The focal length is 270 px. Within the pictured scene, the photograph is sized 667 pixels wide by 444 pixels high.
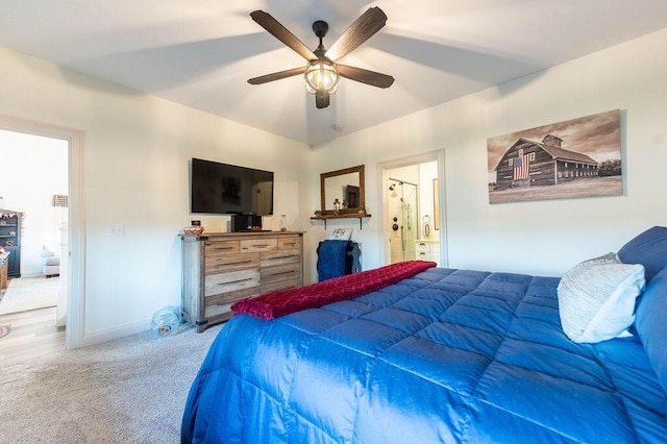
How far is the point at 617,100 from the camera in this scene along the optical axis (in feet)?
7.49

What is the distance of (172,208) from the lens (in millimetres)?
3119

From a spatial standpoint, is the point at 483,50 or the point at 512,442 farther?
the point at 483,50

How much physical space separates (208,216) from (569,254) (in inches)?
153

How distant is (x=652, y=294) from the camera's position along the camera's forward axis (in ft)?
2.69

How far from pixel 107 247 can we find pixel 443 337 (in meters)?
3.13

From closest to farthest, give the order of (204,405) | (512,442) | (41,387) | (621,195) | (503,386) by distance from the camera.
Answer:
(512,442) < (503,386) < (204,405) < (41,387) < (621,195)

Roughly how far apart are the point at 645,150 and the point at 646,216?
0.53 meters

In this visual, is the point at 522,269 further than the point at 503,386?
Yes

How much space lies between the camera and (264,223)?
160 inches

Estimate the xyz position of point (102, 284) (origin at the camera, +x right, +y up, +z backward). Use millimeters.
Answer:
(-2241, -602, -2635)

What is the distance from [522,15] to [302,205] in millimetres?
3480

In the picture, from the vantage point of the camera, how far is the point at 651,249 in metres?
1.22

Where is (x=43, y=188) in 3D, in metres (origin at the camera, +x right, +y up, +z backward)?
(-6.98, 0.81, -6.53)

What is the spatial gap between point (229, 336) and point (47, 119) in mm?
2733

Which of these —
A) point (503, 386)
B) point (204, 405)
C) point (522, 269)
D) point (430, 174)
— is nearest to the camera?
point (503, 386)

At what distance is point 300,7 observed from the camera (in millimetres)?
1805

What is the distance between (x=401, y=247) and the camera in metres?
4.59

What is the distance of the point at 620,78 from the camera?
2.27m

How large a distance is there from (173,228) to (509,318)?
3.27 meters

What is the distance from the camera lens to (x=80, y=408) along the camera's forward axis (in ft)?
5.42

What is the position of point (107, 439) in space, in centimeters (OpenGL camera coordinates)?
(-117, -113, -141)

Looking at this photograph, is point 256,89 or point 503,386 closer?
point 503,386
